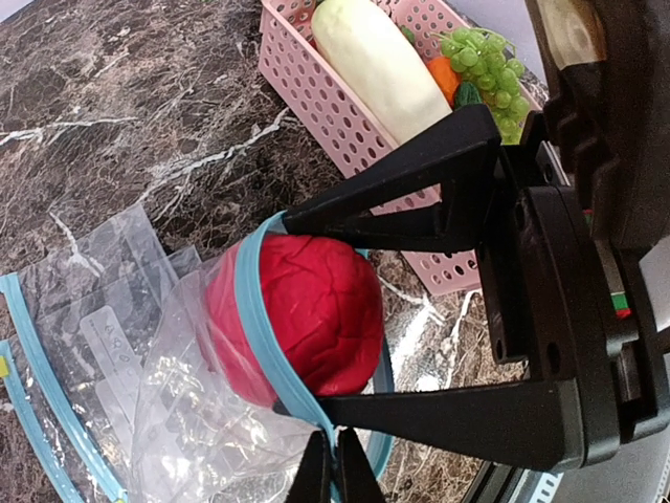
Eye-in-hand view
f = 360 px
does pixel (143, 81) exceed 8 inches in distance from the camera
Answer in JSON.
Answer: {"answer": true}
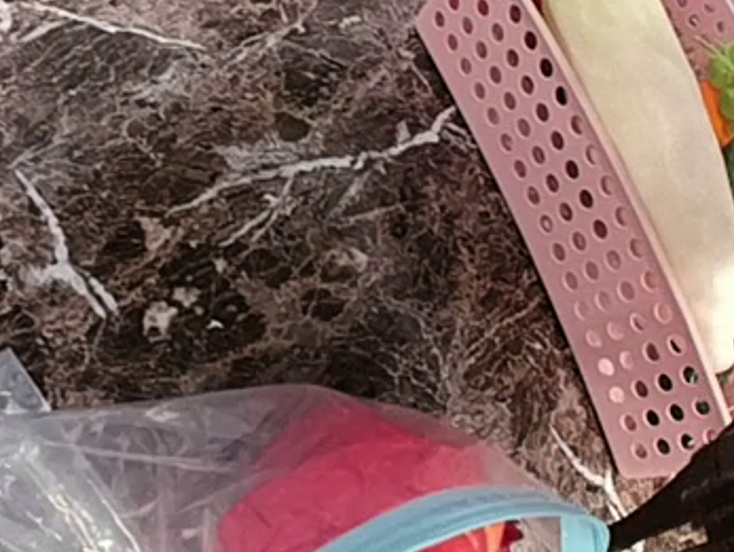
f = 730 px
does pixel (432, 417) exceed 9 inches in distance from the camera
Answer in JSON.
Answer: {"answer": true}
